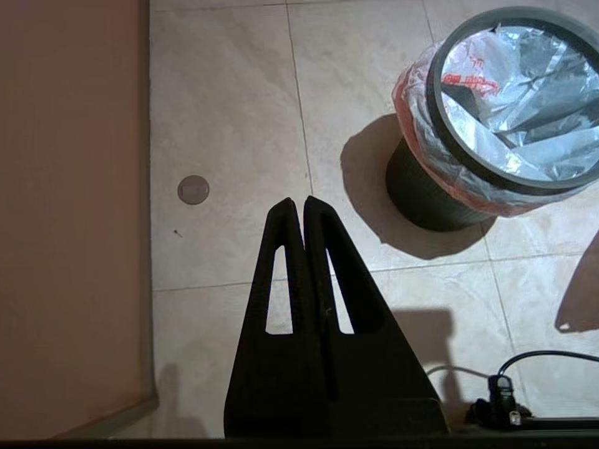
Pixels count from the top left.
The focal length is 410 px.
Q1. Distance between the surface at x=98, y=140 and the bin at pixel x=419, y=193 please
a: 8.8 in
b: 1.8 in
c: 4.0 in
d: 19.3 in
A1. d

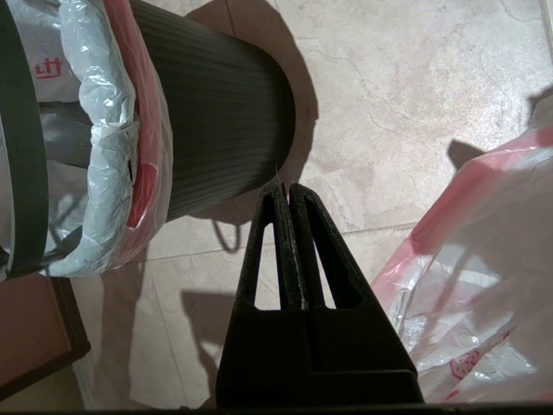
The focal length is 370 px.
Q2. Distance between the black bin at pixel x=219, y=116 and the surface at x=548, y=26 please
a: 19.0 in
b: 11.3 in
c: 6.7 in
d: 4.0 in
A2. b

